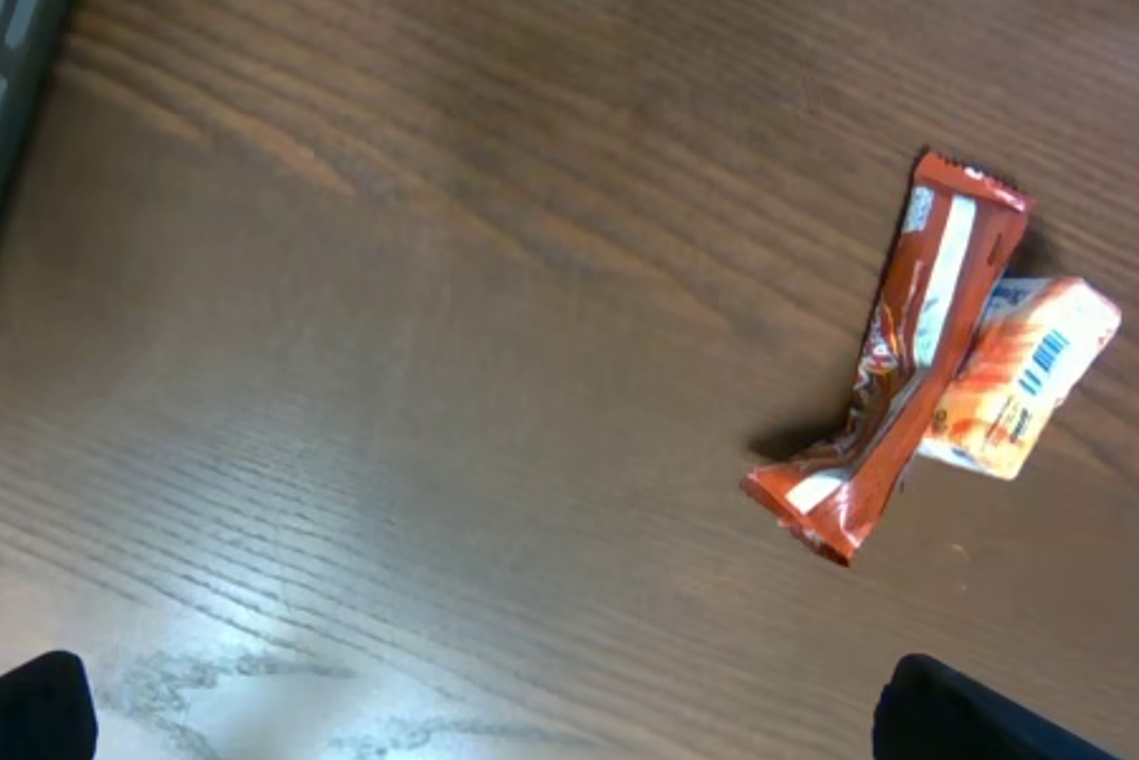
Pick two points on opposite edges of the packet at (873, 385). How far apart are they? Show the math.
Real span ≈ 16.9 cm
Edge pixels: (793, 532), (988, 177)
Span in the image = √((988 - 793)² + (532 - 177)²) = 405 px
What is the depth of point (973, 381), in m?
0.306
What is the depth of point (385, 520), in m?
0.340
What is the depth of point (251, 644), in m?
0.342
